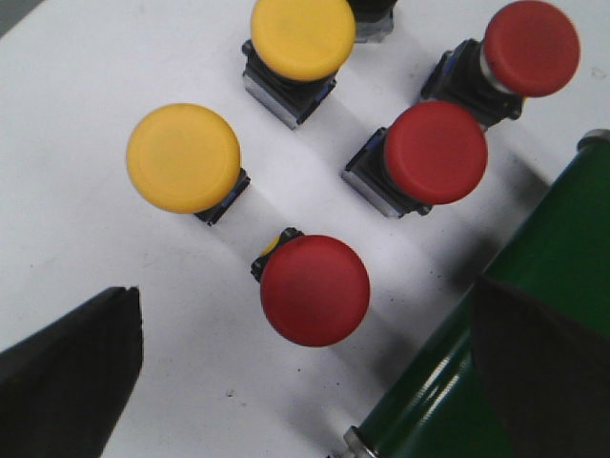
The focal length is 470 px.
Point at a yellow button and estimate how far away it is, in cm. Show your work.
Pixel: (303, 38)
Edge pixels: (252, 40), (354, 40)
Size in the image = 354 − 252 = 102 px
Real size ≈ 3.7 cm
Depth = focal length × real size / size in the image = 470 × 3.7 / 102 = 17.0 cm
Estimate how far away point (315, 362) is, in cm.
23.1
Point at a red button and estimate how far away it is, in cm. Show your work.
Pixel: (315, 281)
Edge pixels: (315, 235), (315, 345)
Size in the image = 345 − 235 = 110 px
Real size ≈ 3.8 cm
Depth = focal length × real size / size in the image = 470 × 3.8 / 110 = 16.2 cm
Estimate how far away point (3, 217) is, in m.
0.220
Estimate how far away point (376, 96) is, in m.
0.246
